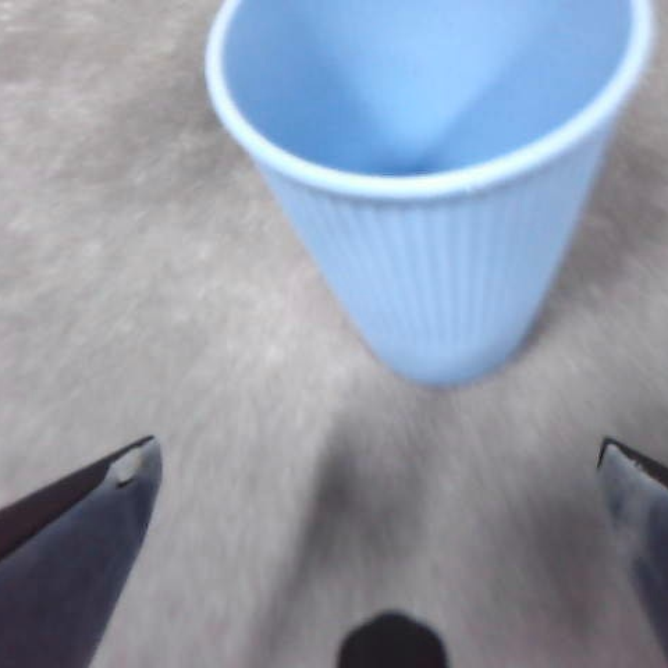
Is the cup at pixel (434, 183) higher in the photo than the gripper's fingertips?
Yes
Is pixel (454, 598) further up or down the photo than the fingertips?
Down
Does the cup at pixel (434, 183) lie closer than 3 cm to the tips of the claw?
No
